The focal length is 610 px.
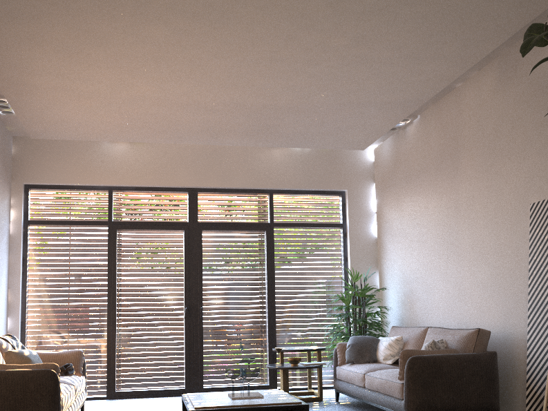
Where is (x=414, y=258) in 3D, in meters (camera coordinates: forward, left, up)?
(7.82, -1.81, -0.68)

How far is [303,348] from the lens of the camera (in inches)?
316

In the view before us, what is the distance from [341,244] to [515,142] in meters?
3.79

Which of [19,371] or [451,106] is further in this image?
[451,106]

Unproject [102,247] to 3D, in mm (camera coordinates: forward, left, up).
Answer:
(8450, 2376, -586)

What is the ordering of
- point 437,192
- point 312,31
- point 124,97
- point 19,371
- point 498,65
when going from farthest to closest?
1. point 437,192
2. point 124,97
3. point 498,65
4. point 312,31
5. point 19,371

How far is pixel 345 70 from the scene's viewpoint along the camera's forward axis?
6.05 meters

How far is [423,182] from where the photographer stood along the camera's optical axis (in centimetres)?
765

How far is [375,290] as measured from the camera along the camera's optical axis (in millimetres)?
8275

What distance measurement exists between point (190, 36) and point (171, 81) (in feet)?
3.37

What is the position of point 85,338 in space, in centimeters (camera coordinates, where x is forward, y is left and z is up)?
(818, 256, -181)

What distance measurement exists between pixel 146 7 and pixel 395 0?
1.88m

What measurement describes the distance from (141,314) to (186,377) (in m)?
1.07

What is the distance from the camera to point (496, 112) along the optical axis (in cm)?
611

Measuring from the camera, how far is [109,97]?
6617mm

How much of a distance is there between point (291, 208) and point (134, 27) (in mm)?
4506

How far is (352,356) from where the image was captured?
23.3 ft

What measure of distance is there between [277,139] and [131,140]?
1938mm

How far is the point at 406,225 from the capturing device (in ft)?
26.6

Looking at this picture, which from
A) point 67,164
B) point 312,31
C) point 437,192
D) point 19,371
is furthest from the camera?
point 67,164

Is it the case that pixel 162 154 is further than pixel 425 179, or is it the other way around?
pixel 162 154

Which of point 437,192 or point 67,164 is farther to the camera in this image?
point 67,164

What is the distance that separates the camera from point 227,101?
6.80 meters
